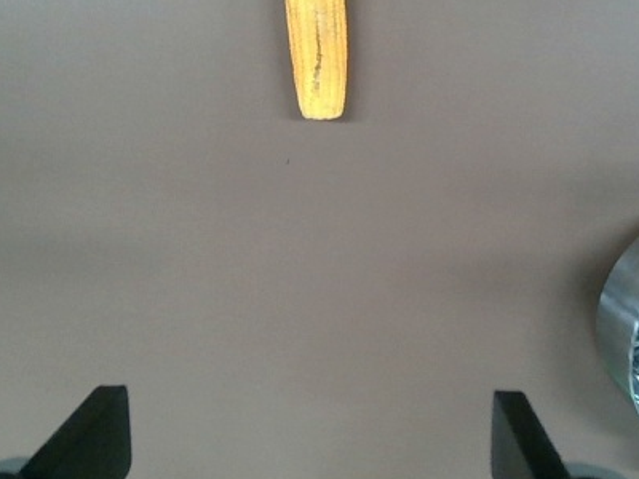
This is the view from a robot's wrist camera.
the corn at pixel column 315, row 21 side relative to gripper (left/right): left
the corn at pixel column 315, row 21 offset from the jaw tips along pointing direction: 0.34 metres
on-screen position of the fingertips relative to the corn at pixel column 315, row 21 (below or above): below
